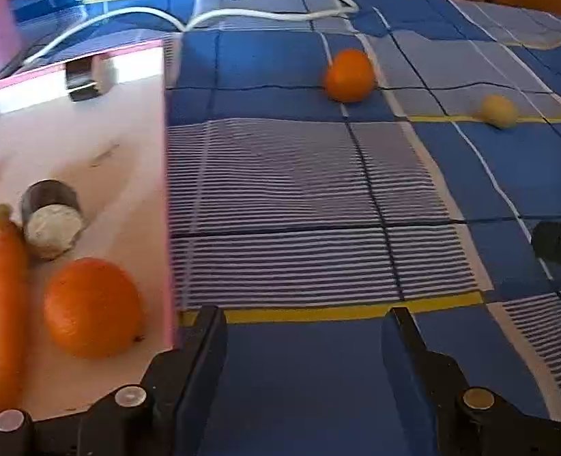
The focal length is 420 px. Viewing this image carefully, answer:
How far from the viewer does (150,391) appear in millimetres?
81

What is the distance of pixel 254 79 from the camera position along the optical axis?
31.7 cm

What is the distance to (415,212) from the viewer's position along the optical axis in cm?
20.9

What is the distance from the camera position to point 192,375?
3.44 inches

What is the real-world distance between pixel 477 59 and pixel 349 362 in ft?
1.110

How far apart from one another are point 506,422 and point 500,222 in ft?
0.524

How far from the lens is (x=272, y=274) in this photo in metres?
0.183

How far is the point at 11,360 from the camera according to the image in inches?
5.30

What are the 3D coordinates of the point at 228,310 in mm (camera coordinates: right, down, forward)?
(-22, 34, 171)

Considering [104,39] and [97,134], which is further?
[104,39]

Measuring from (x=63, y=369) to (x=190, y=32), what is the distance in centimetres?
30.5

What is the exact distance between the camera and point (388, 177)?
0.230 m

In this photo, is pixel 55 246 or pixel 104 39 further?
pixel 104 39

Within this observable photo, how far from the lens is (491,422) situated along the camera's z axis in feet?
0.220

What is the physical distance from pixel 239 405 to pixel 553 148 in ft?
0.879

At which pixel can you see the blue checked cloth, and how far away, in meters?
(320, 201), 0.216 meters

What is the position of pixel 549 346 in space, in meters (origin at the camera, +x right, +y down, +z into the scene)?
(0.110, 0.051, 0.142)

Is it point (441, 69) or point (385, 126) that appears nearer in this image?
point (385, 126)
